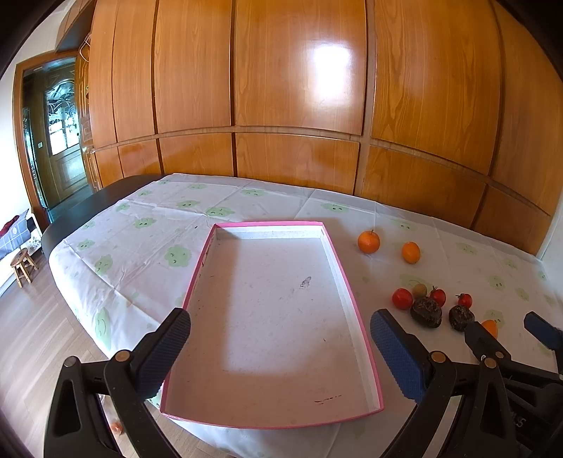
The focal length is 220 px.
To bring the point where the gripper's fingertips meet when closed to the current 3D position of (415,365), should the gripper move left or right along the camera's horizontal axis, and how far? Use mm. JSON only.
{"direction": "right", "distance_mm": 51}

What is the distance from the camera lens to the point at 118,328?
0.694ft

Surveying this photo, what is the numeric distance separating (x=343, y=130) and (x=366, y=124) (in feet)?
0.209

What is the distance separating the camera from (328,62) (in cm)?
38.5

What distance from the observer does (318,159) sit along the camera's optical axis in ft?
1.810

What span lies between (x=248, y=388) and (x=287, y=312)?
10.4cm

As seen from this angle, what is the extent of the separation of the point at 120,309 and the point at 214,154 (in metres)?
0.579

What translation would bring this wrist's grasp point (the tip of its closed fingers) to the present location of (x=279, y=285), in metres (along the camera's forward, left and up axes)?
(0.156, -0.001, -0.019)

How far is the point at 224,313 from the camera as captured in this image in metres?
0.246

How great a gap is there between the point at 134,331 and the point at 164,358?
0.202 m

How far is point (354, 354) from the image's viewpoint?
0.201 metres

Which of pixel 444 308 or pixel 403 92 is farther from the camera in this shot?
pixel 403 92

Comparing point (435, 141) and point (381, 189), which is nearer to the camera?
point (435, 141)

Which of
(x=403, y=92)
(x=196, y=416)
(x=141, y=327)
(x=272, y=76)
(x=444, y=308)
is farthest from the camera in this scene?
(x=272, y=76)

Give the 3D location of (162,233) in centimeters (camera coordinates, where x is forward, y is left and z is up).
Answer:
(39.3, 23.9, 2.5)

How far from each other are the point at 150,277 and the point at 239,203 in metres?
0.273

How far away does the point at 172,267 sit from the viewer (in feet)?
1.025

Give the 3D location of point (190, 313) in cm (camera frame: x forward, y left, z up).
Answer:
(24.1, 10.9, -8.4)

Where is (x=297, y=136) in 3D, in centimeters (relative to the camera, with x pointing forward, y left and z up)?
(53.5, -4.8, 29.8)

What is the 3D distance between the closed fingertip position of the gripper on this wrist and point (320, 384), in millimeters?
117

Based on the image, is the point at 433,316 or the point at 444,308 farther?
the point at 444,308

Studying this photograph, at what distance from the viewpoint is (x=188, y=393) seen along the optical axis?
0.160 meters

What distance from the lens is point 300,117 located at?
1.641 feet

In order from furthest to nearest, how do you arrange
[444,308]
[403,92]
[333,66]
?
[333,66]
[403,92]
[444,308]

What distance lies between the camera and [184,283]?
0.940 ft

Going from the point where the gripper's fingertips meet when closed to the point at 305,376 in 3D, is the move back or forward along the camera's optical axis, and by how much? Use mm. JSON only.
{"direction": "forward", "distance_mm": 54}

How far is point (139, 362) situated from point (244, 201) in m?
0.464
